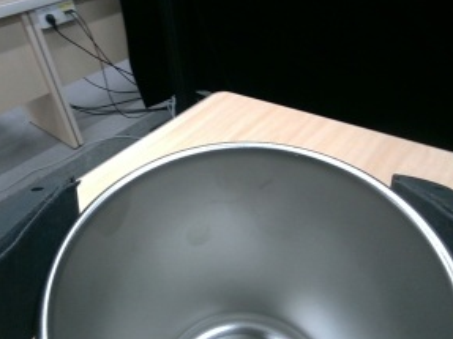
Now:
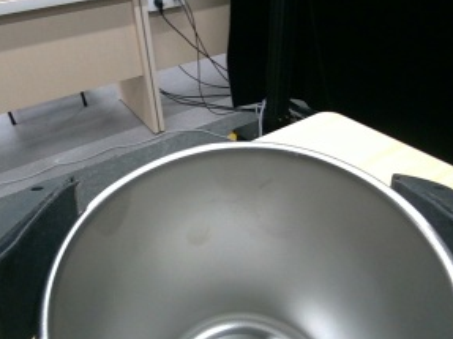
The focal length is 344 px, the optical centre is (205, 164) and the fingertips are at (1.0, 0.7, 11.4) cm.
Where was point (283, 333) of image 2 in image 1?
[170, 183]
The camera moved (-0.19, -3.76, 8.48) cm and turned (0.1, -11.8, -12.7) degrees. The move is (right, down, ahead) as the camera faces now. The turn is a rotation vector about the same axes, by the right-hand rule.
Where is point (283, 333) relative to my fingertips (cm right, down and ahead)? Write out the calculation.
Same point in image 1: (170, 183)
Lens distortion: small
Corrected for the turn = (170, 183) rotated by (-0.1, 11.8, 12.7) degrees = (237, 183)
Parallax in y = 183 - 333 = -150 px
Pixels from centre = 183 - 164 = 19 px
Depth = (focal length * move down - pixels from centre * move ahead) / parallax = (344 * (-3.76) - 19 * 8.48) / (-150) = (-1293.44 - 161.12) / (-150) = -1454.56 / (-150) = 9.7 cm
Right of the camera = (x - centre x) * depth / focal length = (283 - 205) * 9.7 / 344 = 2.2 cm
Down from the camera = (y - centre y) * depth / focal length = (333 - 164) * 9.7 / 344 = 4.8 cm
Offset = (right, down, depth) - fingertips = (2.2, 4.8, 9.7) - (1.0, 0.7, 11.4) = (1.2, 4.1, -1.7) cm
If I closed now, would that point be between the fingertips? no
